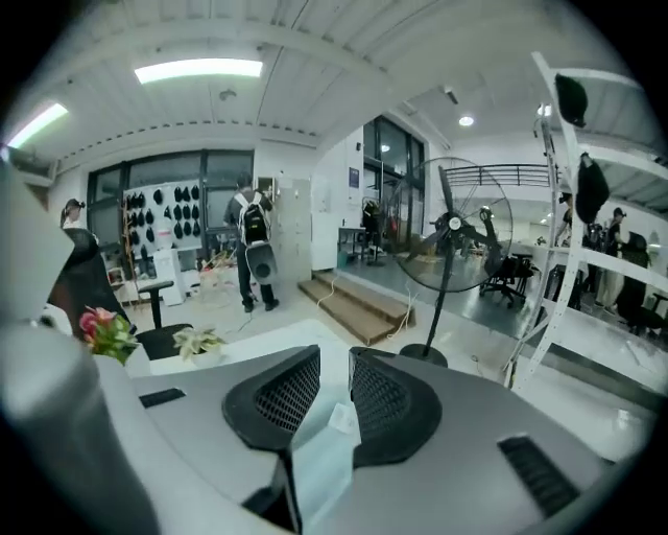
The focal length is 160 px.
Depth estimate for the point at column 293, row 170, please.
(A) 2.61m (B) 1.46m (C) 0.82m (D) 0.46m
A
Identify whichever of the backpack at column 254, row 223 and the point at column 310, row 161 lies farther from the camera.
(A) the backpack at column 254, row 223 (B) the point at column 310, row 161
B
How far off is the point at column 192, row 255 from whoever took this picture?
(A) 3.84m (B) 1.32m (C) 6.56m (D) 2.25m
D
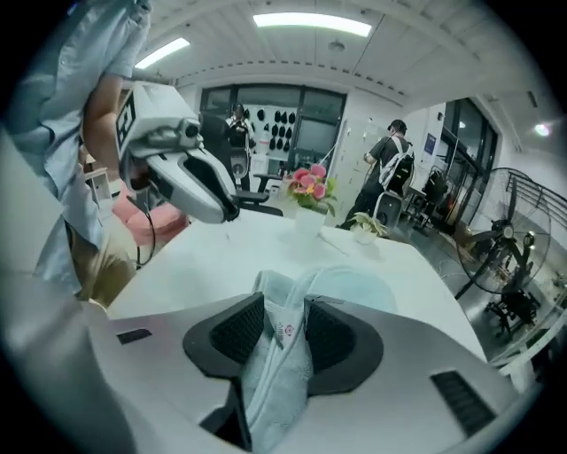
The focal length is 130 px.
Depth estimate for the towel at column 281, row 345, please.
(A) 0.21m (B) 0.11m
B
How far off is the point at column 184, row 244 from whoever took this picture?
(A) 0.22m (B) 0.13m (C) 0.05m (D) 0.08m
A
